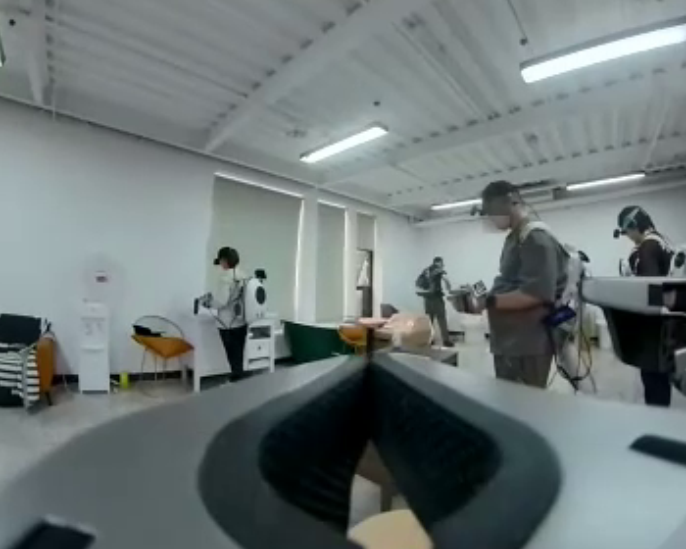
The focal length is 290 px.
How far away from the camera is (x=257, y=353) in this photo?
3461 mm

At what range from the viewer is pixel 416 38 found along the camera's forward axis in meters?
1.568

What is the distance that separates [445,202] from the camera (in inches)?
185.48

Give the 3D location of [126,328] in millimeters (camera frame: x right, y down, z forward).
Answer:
(-2247, 642, 2795)

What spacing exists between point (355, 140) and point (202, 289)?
245.6 cm

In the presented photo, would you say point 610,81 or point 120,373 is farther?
point 120,373

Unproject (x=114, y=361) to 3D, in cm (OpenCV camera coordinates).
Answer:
(-233.1, 98.5, 269.7)

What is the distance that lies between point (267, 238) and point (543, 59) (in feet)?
12.545

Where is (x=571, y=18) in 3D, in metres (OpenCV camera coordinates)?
(1.493, -1.597, 1.118)

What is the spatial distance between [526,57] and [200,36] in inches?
96.94

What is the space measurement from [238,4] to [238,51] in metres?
0.472

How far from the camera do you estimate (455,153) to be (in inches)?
136.66

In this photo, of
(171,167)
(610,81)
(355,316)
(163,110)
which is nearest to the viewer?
(610,81)

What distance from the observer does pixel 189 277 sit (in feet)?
10.827

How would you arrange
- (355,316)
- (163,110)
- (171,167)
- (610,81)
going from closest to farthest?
(610,81)
(163,110)
(171,167)
(355,316)

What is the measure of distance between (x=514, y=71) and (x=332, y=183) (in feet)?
9.799

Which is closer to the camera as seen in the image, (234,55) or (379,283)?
(234,55)

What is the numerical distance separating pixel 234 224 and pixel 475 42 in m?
3.415

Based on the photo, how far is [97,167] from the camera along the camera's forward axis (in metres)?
2.477

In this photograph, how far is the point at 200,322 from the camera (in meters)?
2.977

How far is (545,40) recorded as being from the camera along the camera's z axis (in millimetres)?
1366

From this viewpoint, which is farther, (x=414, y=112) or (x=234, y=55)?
(x=414, y=112)

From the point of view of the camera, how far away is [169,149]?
3032 millimetres
